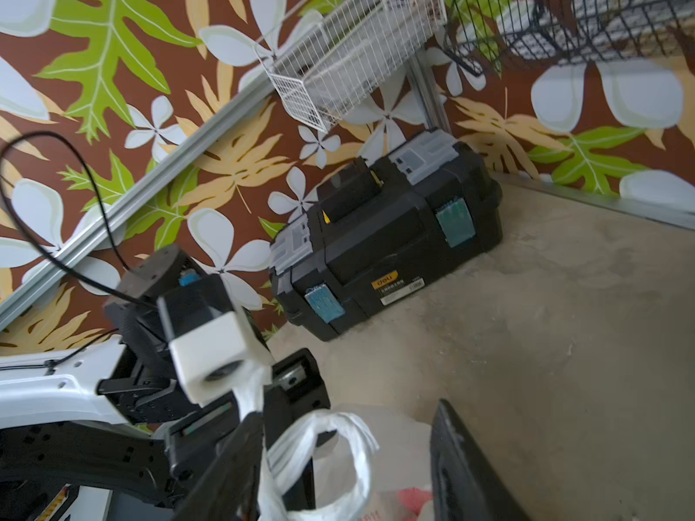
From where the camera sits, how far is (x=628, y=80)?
401mm

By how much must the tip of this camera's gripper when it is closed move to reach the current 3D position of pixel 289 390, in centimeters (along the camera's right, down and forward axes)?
(-3.5, 3.5, 10.9)

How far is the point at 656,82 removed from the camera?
38.2cm

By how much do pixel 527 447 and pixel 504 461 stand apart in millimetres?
31

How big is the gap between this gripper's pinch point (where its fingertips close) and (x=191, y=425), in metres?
0.126

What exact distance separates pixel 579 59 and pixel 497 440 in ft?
1.593

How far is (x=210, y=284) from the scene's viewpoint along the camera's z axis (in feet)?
0.455

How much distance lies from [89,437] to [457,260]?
1.943 ft

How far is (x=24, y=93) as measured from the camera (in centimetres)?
39.0

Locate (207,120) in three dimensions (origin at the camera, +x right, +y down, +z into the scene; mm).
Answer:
(-253, -235, 507)

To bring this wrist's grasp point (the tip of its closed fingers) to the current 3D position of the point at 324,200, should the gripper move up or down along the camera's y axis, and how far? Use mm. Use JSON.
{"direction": "up", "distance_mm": 147}

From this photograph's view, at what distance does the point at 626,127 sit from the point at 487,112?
228 mm

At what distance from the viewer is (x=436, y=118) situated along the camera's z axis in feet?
2.328

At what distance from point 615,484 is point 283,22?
739mm

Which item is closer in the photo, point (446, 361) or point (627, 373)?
point (627, 373)

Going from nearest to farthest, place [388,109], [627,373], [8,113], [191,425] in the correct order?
[191,425] < [627,373] < [8,113] < [388,109]

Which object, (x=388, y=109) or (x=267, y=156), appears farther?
(x=388, y=109)

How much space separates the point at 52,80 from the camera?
399 millimetres

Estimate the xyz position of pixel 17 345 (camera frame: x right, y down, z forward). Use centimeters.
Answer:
(-62.2, 15.0, 50.2)

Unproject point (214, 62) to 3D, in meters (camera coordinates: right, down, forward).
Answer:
(-0.230, -0.319, 0.487)

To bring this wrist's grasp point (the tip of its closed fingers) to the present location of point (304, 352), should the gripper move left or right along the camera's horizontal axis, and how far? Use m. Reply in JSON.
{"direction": "left", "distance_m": 0.024}

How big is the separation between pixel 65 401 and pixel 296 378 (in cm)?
21.5

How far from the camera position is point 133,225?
0.520 metres

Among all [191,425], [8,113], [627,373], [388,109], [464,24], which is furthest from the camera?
[388,109]

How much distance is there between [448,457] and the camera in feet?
0.234

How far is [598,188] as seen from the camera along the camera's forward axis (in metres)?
0.536

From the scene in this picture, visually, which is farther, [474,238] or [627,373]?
[474,238]
